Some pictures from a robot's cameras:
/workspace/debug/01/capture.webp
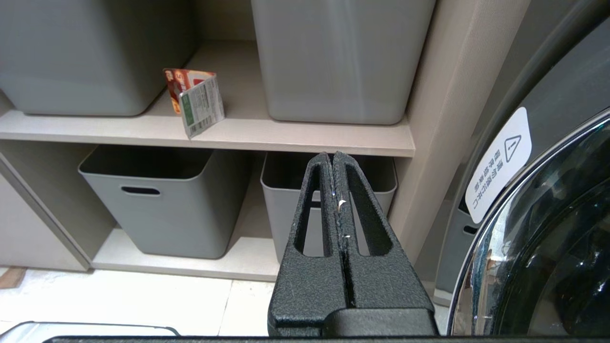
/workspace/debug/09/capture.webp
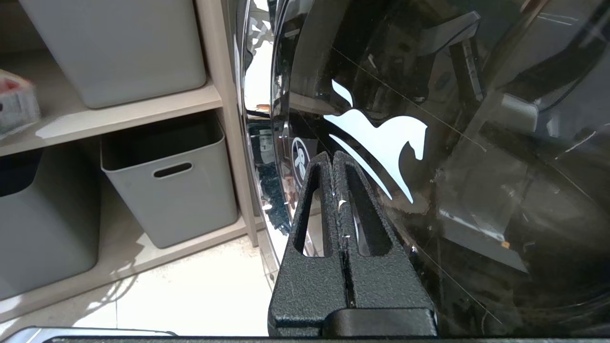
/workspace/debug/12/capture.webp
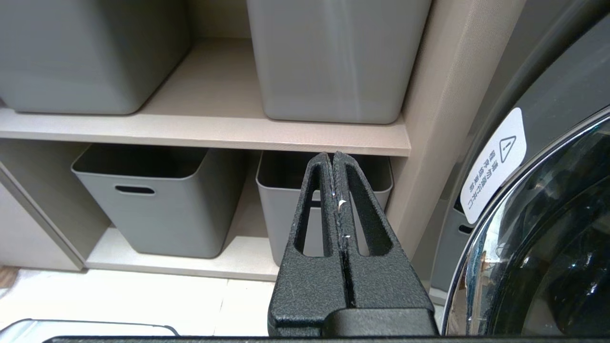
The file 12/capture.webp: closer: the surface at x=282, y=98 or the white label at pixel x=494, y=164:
The white label at pixel x=494, y=164.
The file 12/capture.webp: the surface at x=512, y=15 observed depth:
11.4 inches.
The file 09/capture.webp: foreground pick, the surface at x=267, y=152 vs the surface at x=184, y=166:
The surface at x=267, y=152.
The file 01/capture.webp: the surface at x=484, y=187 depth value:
10.0 inches.
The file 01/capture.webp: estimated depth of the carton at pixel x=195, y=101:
18.8 inches.
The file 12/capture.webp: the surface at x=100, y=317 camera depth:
28.3 inches.
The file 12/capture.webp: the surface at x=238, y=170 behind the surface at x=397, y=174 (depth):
12.8 inches.
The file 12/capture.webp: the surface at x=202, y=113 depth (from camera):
21.6 inches.
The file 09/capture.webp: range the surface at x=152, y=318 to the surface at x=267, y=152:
24.0 inches.
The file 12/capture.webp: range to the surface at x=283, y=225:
25.2 inches.
